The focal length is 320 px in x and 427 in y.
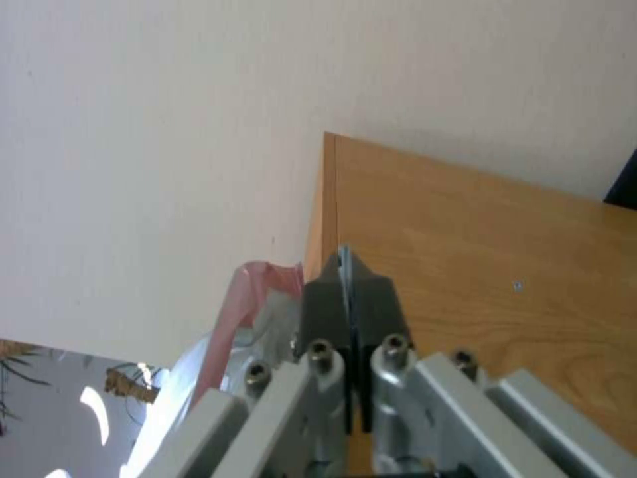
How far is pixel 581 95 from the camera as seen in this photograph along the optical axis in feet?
1.237

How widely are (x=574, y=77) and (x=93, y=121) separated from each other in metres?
0.572

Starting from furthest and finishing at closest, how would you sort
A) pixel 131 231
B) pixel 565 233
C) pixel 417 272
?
pixel 131 231, pixel 565 233, pixel 417 272

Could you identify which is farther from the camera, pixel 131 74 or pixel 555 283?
pixel 131 74

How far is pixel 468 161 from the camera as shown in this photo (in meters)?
0.413

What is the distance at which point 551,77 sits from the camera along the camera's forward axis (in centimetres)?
36.8

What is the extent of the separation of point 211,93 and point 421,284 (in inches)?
11.52

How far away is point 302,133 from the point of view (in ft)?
1.312

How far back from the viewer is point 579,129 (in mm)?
394

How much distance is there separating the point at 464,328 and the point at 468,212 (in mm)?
136

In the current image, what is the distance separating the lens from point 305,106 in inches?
15.19

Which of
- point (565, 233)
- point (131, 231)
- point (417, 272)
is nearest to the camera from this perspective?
point (417, 272)

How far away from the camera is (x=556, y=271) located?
283mm

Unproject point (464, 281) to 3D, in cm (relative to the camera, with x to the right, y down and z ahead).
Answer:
(11.1, 2.4, 24.8)

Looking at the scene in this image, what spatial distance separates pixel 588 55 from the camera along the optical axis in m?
0.358

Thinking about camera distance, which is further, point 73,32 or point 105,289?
point 105,289

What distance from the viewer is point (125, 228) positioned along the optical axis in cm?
46.7

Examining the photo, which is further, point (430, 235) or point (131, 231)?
point (131, 231)

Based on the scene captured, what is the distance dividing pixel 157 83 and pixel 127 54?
0.037 m

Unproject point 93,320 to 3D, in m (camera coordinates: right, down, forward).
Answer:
(-0.387, 0.103, 0.552)

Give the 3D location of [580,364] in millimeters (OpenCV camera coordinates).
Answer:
(175, 63, 215)

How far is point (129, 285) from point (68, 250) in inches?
3.64

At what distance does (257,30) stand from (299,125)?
0.091m
